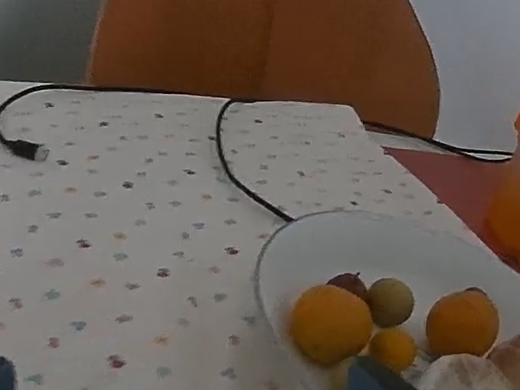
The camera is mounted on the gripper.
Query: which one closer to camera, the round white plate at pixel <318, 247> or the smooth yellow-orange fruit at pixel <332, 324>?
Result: The smooth yellow-orange fruit, by the look of it.
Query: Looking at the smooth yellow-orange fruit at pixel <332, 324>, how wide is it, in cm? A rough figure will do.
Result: Something like 4 centimetres.
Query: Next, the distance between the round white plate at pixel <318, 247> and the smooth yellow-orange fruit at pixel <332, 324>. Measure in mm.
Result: Approximately 68 millimetres.
